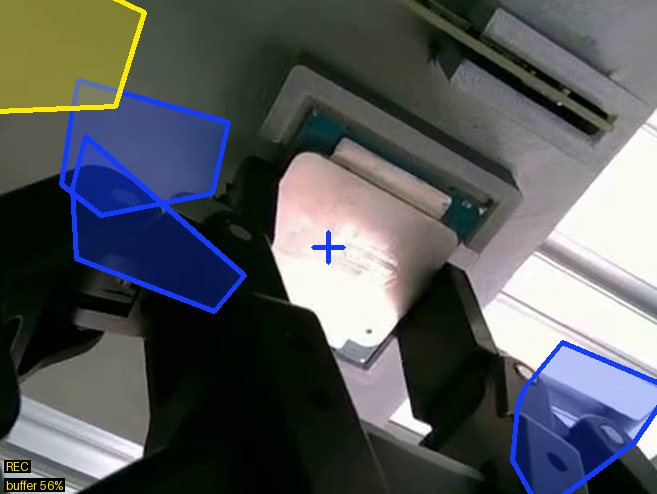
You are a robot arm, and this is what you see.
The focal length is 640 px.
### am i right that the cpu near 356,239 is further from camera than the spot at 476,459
yes

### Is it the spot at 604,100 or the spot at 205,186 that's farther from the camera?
the spot at 205,186

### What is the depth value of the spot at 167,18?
13.9 cm

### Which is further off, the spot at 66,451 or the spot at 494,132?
the spot at 66,451

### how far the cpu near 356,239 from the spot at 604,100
5.7 cm

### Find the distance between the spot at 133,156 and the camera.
15.4 cm

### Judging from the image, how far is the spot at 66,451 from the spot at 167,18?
15.4 cm

